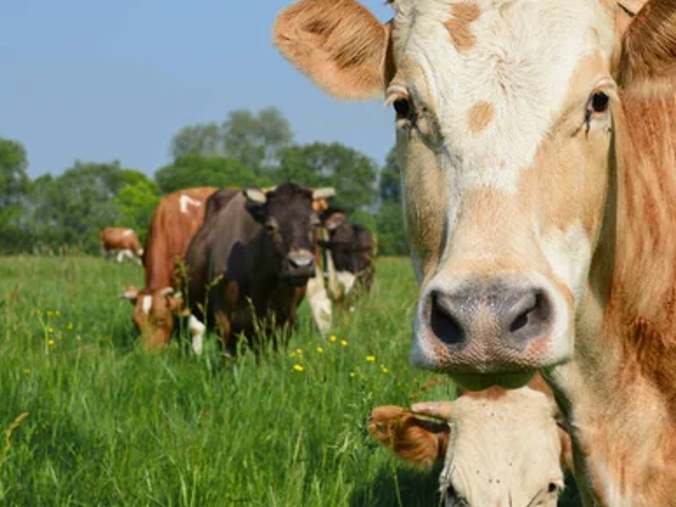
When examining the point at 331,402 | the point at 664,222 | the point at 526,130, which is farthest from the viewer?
the point at 331,402

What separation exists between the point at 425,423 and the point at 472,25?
2505 mm

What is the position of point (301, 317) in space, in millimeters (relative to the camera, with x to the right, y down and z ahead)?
(-442, 768, 14582)

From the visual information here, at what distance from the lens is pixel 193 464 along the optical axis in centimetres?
518

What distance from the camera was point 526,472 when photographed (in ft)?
16.1

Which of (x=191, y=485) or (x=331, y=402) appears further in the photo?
(x=331, y=402)

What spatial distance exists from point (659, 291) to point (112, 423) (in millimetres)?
3002

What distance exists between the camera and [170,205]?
1427cm

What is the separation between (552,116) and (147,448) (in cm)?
314

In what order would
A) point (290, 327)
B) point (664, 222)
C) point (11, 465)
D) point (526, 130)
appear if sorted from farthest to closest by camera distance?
1. point (290, 327)
2. point (11, 465)
3. point (664, 222)
4. point (526, 130)

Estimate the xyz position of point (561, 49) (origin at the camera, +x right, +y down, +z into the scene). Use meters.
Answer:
(0.55, -0.50, 2.99)

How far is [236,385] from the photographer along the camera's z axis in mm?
6875

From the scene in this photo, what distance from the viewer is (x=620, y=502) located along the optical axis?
364 cm

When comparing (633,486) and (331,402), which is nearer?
(633,486)

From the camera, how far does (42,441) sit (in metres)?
5.42

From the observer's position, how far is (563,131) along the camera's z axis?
2.97 metres

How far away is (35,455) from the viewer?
526cm

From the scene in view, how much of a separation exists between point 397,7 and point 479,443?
2.19 meters

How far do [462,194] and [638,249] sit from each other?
0.91 m

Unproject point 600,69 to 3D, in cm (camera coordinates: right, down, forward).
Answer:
(66, -46, 306)

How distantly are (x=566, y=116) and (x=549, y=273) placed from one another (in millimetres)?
431

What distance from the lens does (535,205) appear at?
2872 mm

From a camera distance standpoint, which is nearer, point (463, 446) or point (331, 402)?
point (463, 446)
